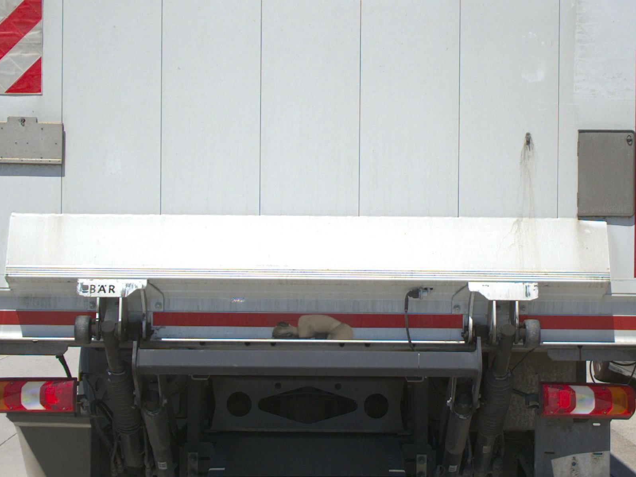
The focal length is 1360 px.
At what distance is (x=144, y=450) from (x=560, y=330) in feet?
5.47

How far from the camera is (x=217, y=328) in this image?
4.78 metres

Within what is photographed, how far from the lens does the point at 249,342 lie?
15.7ft

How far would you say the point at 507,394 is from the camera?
5803 millimetres

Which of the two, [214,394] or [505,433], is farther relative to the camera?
[505,433]

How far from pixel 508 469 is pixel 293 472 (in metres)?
0.89

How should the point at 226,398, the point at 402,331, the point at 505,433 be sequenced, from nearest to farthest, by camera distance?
the point at 402,331
the point at 226,398
the point at 505,433

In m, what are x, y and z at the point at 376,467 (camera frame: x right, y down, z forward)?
(0.23, 0.88, 5.27)

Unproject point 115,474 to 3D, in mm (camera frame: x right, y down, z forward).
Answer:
(-761, 884, 5123)

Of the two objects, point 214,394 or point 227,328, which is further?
point 214,394

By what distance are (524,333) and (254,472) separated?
1.36m

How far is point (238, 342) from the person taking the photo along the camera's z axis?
4813mm

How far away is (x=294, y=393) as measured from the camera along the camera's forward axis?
17.4 ft

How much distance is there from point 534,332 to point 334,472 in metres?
1.08

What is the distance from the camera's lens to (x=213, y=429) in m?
5.55

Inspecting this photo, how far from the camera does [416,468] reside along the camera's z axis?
5237 mm

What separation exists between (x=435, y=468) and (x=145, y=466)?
3.68 ft

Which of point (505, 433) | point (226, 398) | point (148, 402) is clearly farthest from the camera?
point (148, 402)

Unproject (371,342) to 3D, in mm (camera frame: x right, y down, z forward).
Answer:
(189, 359, 4764)

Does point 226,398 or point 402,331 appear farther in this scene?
point 226,398

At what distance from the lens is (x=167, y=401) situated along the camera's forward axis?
6.96m

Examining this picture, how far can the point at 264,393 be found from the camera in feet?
17.1

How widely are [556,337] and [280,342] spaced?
96cm
